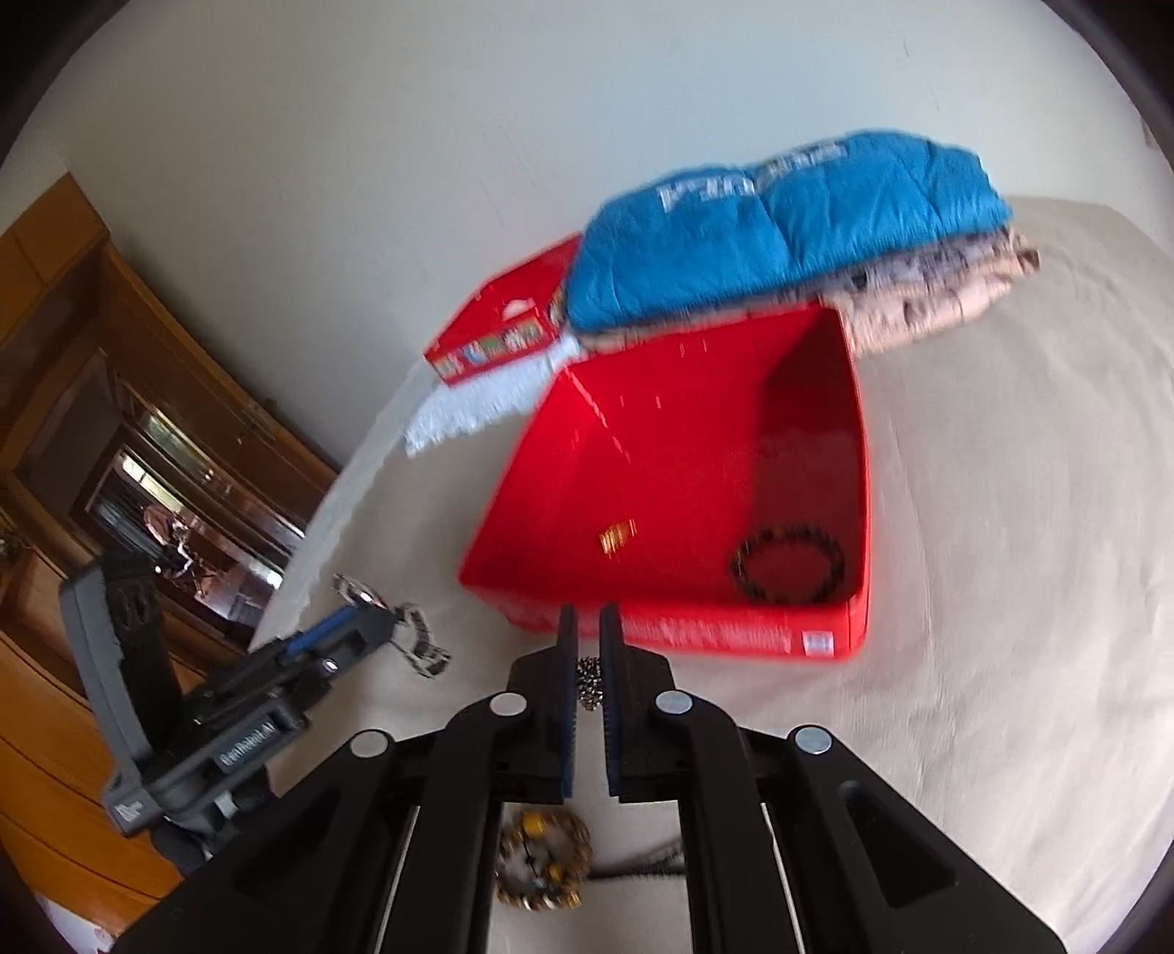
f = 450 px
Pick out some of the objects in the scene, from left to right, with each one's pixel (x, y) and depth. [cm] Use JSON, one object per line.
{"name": "white lace cloth", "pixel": [515, 387], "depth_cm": 53.3}
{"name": "red box lid", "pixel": [530, 287], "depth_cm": 73.6}
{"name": "red box", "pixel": [539, 264], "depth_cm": 69.7}
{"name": "red box", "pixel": [638, 479], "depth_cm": 35.9}
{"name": "blue quilted blanket", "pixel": [707, 236], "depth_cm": 35.5}

